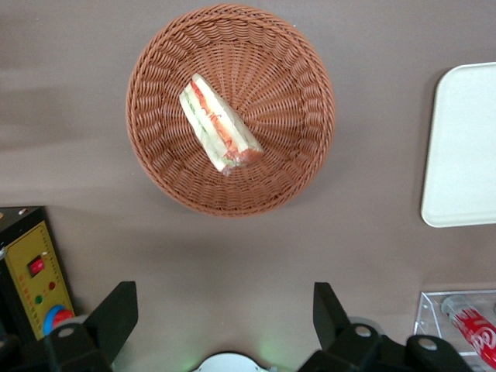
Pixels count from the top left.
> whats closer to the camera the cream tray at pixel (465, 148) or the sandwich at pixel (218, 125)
The sandwich.
